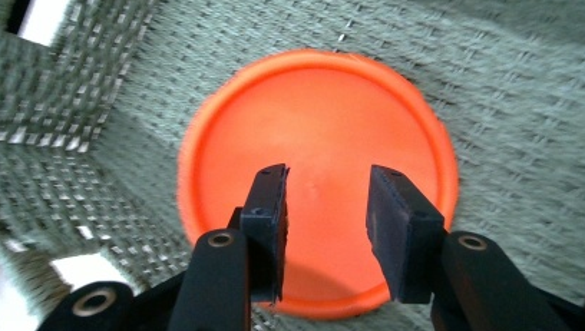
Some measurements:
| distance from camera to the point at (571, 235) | 15.0cm |
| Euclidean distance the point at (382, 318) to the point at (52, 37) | 30.5cm |
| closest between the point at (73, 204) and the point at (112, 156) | the point at (73, 204) |
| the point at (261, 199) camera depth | 8.1cm |
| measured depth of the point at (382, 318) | 18.1cm |
